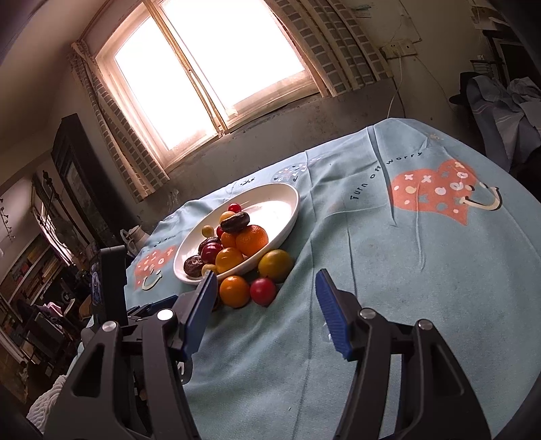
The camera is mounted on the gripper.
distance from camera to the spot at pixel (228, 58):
0.838 metres
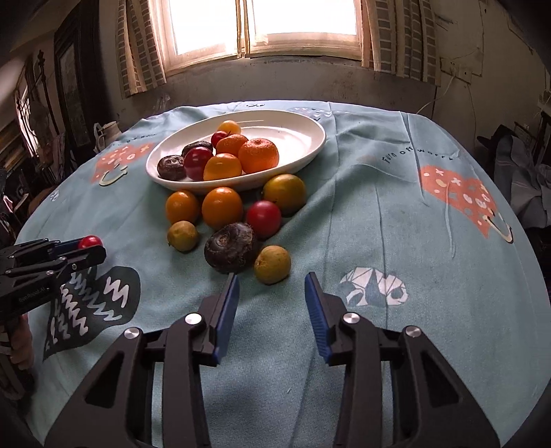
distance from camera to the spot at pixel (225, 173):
0.207 metres
